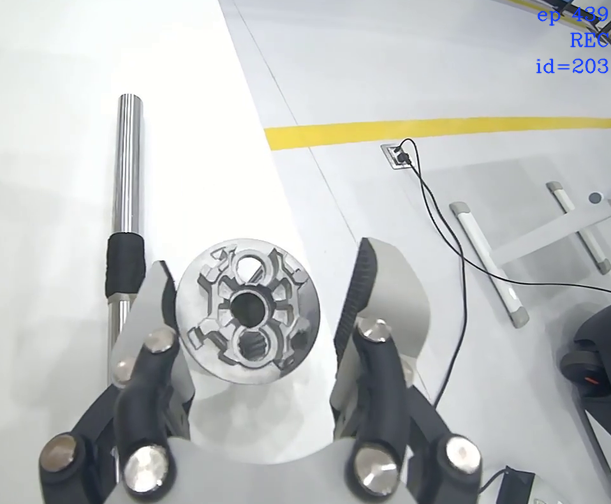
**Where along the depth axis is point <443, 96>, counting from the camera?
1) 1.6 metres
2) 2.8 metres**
1)

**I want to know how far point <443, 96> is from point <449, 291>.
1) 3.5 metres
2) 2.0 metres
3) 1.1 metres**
3)

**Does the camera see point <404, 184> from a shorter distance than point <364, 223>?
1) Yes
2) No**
2)

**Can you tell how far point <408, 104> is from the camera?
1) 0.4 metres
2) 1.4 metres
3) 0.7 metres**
2)

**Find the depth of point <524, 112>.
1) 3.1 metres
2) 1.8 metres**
2)

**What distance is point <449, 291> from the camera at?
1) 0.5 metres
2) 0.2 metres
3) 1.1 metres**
3)

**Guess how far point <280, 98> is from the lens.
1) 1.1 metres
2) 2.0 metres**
1)

